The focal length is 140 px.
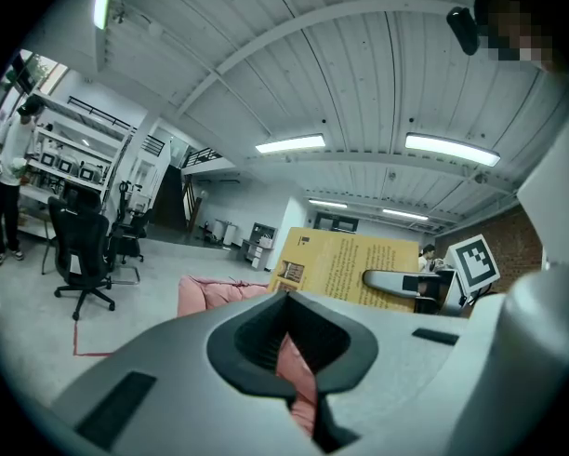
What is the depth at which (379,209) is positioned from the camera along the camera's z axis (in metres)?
3.96

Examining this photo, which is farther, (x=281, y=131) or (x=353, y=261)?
(x=281, y=131)

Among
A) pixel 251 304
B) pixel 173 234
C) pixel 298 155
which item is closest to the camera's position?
pixel 251 304

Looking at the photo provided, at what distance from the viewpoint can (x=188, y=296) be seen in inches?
18.38

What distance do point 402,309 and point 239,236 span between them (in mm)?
4632

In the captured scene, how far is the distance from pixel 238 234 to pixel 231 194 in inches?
61.52

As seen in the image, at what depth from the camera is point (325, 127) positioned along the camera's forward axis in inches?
69.31

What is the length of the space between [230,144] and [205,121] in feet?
2.67

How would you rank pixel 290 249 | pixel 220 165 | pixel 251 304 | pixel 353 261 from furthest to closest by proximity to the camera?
pixel 220 165
pixel 290 249
pixel 353 261
pixel 251 304

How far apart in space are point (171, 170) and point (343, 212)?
21.132 ft

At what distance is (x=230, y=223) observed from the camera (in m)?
4.62

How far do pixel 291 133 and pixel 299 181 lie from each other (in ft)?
6.50

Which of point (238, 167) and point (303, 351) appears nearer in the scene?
point (303, 351)

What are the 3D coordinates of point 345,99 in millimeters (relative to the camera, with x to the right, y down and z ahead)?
(710, -1502, 1205)

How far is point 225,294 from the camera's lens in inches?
24.27

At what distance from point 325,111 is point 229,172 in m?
4.14

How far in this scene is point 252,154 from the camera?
3141mm

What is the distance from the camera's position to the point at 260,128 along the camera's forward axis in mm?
2153

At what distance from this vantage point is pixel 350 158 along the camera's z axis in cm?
212.1

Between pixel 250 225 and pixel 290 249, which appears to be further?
pixel 250 225

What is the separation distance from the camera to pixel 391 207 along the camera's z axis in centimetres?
332.9

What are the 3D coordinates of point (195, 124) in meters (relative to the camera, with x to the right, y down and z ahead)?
(-1.782, -2.067, 2.138)

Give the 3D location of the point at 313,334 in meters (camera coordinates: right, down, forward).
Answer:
(0.018, 0.066, 0.075)
